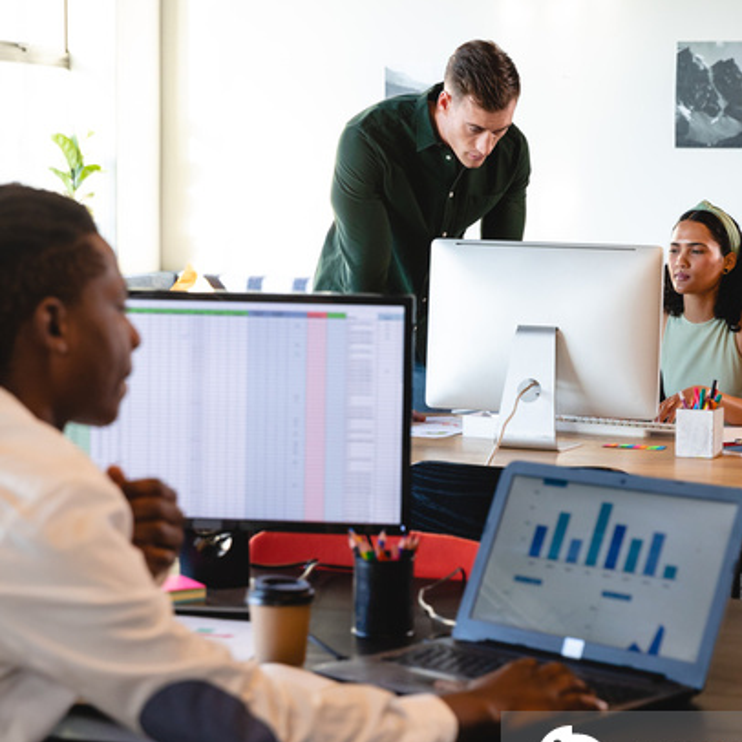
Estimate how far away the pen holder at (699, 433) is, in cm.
324.8
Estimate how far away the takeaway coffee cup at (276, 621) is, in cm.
164.3
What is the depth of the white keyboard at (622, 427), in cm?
353.1
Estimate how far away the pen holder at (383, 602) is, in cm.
180.5
